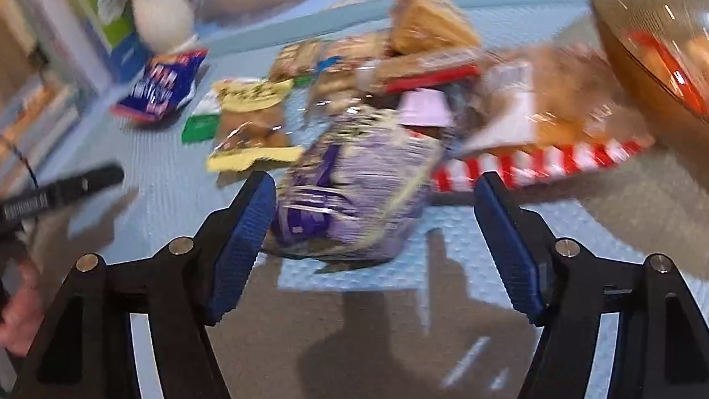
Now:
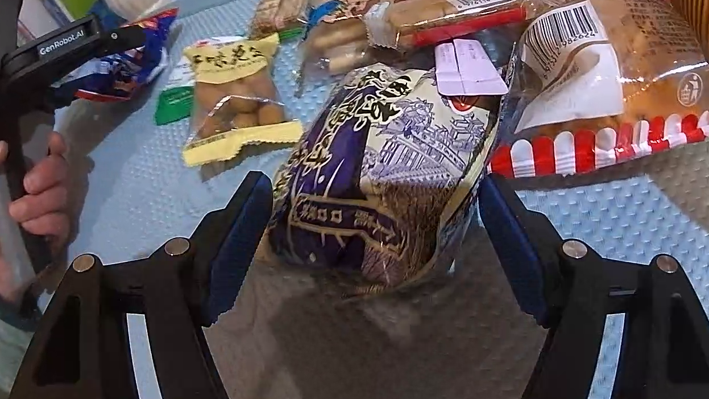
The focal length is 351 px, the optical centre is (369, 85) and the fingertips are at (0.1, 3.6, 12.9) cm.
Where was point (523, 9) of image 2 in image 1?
[477, 67]
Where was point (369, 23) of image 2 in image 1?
[359, 74]
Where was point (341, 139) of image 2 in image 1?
[325, 152]
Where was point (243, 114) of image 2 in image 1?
[257, 137]
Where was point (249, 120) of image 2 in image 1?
[262, 142]
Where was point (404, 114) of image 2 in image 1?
[373, 136]
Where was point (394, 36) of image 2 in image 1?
[377, 84]
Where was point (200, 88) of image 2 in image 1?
[225, 115]
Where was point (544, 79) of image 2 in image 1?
[484, 118]
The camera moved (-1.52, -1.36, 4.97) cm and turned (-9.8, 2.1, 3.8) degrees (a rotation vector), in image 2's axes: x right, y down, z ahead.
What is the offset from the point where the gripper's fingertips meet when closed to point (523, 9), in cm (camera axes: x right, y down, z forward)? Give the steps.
Match in image 1: (477, 67)
Lens distortion: too large to triangulate
Depth by eye: about 13.9 cm
Right of the camera: about 6.7 cm
Down from the camera: about -3.3 cm
Offset = (right, down, depth) - fingertips = (6.7, -3.3, 13.9) - (0.1, 3.6, 12.9) = (6.6, -6.9, 1.0) cm
Is that point where the fingertips would close? no
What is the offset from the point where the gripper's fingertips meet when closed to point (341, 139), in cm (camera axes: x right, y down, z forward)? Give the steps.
Match in image 1: (325, 152)
Lens distortion: small
Corrected for the turn = (325, 152) rotated by (9.8, -2.1, -3.8) degrees = (315, 95)
Shift in y = 95 - 139 = -44 px
Pixels from centre = 95 - 85 = 10 px
Depth = (focal length * move down - pixels from centre * move ahead) / shift = (351 * (-1.36) - 10 * 4.97) / (-44) = (-477.36 - 49.7) / (-44) = -527.06 / (-44) = 12.0 cm
Right of the camera = (x - centre x) * depth / focal length = (341 - 369) * 12.0 / 351 = -1.0 cm
Down from the camera = (y - centre y) * depth / focal length = (139 - 85) * 12.0 / 351 = 1.8 cm
Offset = (right, down, depth) - fingertips = (-1.0, 1.8, 12.0) - (0.1, 3.6, 12.9) = (-1.1, -1.8, -0.9) cm
Is that point where the fingertips would close? no
